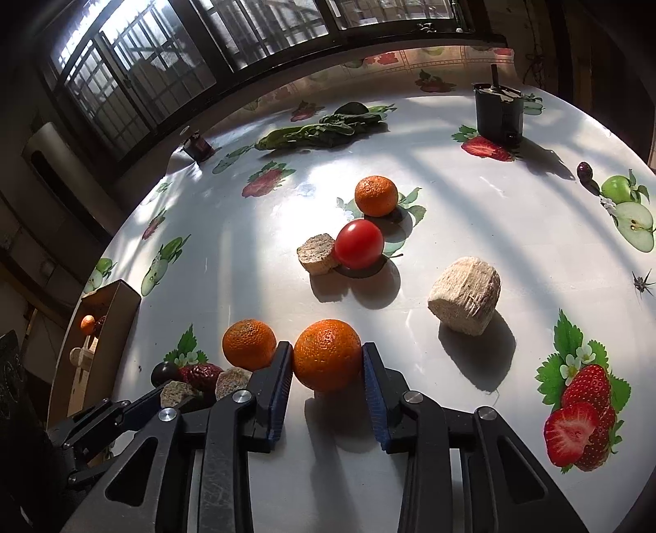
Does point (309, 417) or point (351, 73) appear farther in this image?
point (351, 73)

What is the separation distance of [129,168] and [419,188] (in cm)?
197.5

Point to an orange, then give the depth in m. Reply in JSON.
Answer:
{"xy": [326, 354], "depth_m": 0.106}

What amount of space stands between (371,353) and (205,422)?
0.07 metres

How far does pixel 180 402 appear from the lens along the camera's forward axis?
12.4 cm

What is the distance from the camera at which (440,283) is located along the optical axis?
112mm

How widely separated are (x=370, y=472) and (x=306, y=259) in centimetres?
13.1

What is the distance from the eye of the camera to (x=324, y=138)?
0.28 meters

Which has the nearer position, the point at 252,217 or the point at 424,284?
the point at 424,284

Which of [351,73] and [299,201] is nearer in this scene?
[299,201]

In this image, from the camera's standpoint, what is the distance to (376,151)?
0.799 feet

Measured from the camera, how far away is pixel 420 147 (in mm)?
224

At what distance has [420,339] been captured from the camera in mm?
124

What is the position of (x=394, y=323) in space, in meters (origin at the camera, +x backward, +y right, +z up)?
(-0.134, 0.039, -0.022)

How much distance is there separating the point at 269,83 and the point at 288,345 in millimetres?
1240

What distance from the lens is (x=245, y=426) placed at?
68 mm

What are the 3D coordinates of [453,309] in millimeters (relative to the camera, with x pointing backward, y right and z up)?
(-101, 57, -12)

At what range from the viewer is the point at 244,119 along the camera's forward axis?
19.61 inches
